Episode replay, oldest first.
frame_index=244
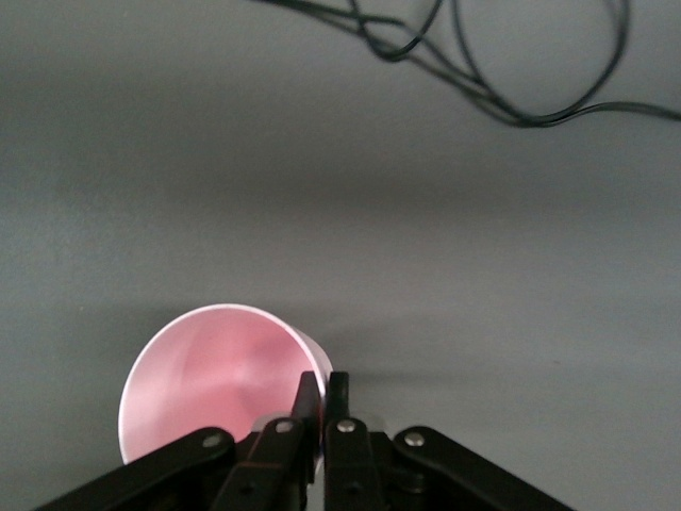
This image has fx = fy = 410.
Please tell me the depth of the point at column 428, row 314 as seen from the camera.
About 278mm.
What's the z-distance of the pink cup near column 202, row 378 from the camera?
About 188mm.
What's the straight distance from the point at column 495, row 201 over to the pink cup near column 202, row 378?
About 214mm.
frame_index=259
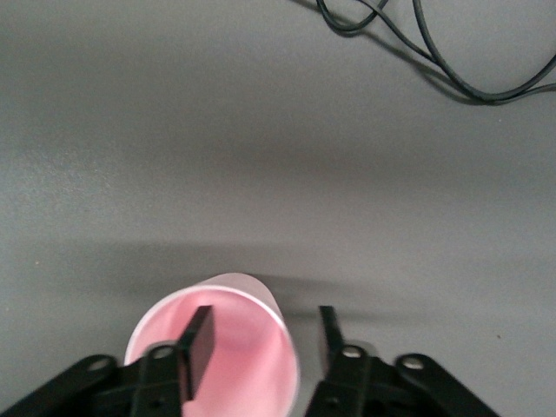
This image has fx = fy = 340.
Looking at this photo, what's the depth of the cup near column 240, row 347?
About 202mm.
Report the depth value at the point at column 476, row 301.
About 233mm.
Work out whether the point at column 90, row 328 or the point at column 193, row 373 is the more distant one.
The point at column 90, row 328.
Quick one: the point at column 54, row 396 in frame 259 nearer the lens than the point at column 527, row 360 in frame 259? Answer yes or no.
Yes.
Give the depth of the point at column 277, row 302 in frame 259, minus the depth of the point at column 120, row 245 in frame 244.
-38mm.
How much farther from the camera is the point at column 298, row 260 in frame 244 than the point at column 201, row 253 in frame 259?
46mm.
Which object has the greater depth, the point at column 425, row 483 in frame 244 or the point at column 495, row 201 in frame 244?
The point at column 495, row 201 in frame 244.
